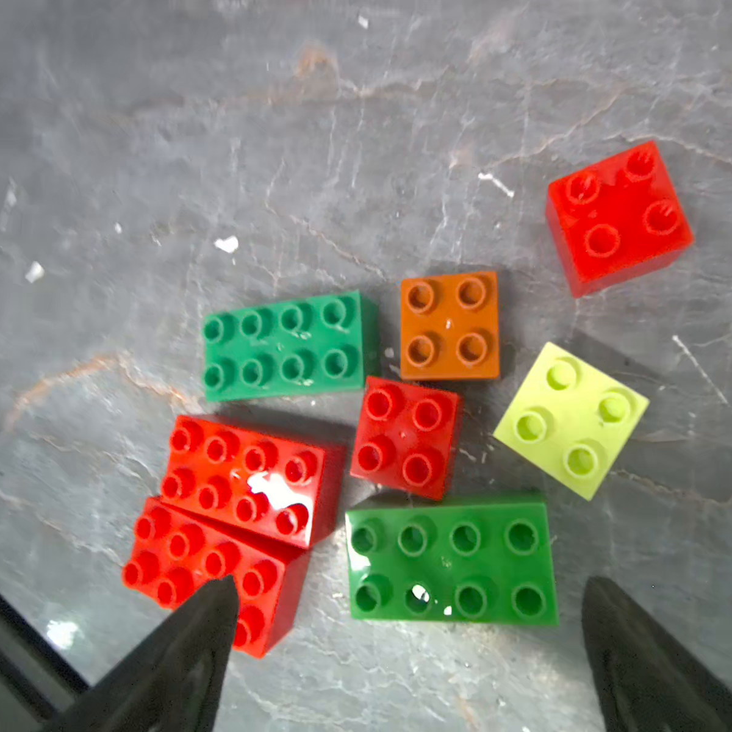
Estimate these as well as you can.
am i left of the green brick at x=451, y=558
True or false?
True.
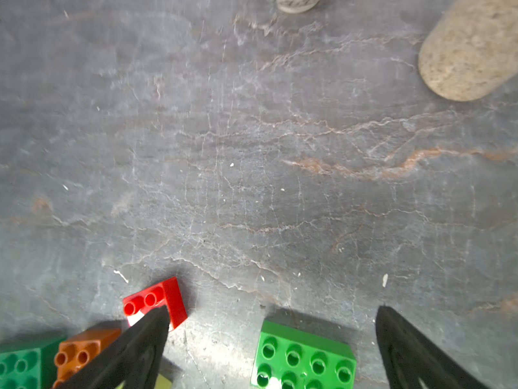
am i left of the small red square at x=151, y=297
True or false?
False.
